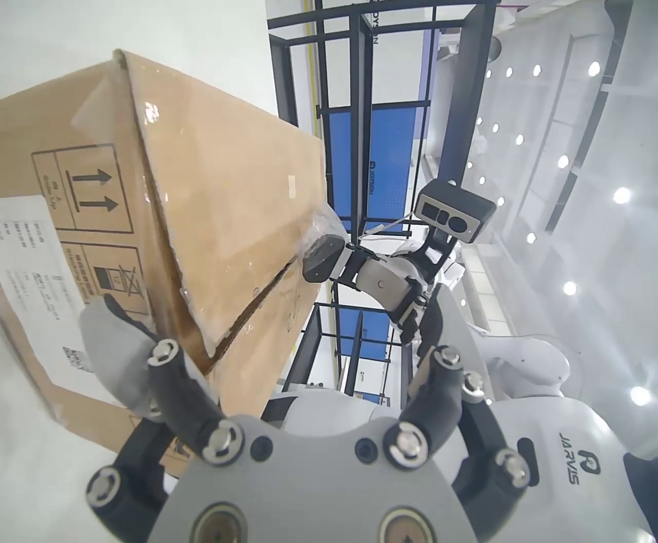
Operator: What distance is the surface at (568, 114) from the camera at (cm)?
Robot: 385.0cm.
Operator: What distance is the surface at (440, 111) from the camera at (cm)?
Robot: 249.7cm.
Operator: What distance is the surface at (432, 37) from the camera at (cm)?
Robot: 196.7cm.
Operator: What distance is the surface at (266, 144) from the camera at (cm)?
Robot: 17.1cm.
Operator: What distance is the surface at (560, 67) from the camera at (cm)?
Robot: 373.6cm.
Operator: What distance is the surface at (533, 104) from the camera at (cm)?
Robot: 440.1cm.
